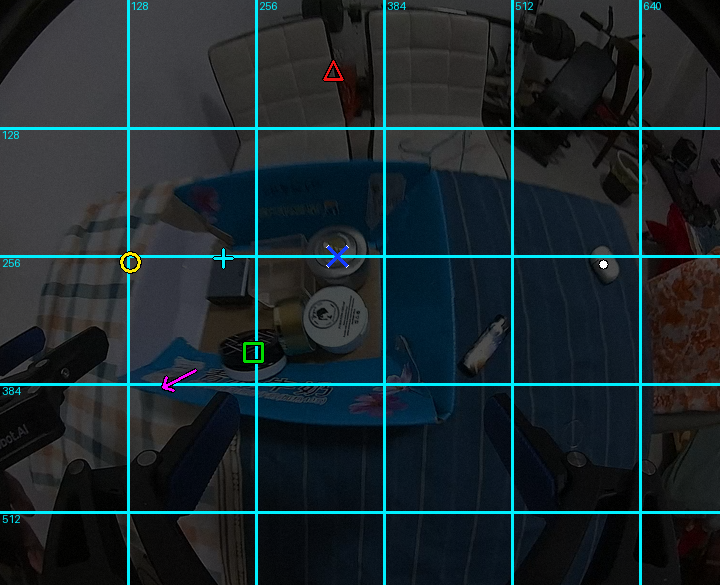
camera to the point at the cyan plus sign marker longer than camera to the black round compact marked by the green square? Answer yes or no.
Yes
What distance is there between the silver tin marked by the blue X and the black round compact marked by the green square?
13.2 cm
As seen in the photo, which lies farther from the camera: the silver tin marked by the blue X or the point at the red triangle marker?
The point at the red triangle marker
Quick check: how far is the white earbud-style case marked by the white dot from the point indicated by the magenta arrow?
57.8 cm
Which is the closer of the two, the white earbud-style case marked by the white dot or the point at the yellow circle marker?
The white earbud-style case marked by the white dot
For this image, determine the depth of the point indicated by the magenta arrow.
23.1 cm
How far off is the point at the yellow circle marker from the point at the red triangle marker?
80.7 cm
